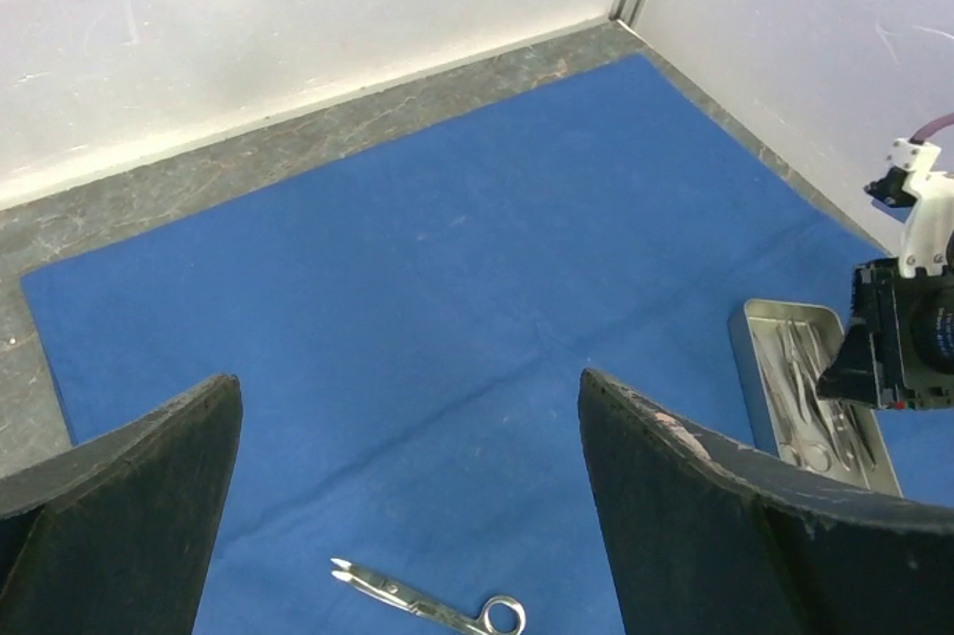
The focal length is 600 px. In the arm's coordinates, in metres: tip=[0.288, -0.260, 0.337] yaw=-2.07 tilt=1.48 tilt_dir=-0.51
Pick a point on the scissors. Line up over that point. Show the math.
Scissors: at (375, 585)
Where the gripper would land: (382, 596)
Error right in the image ~ -0.006 m
Error up in the image ~ 0.006 m
Image right, in the arm's axes = (cos(yaw), sin(yaw)) = (cos(-2.07), sin(-2.07)) = (-0.479, -0.878)
Image up, in the arm's axes = (-sin(yaw), cos(yaw)) = (0.878, -0.479)
Move = error right * image right + error up * image up = -0.006 * (-0.479, -0.878) + 0.006 * (0.878, -0.479) = (0.008, 0.002) m
New position = tip + move = (0.288, -0.260) + (0.008, 0.002) = (0.296, -0.258) m
Distance to move = sqrt(0.008**2 + 0.002**2) = 0.008 m
Lined up before moving (within 0.02 m)? 0.008 < 0.02, so yes
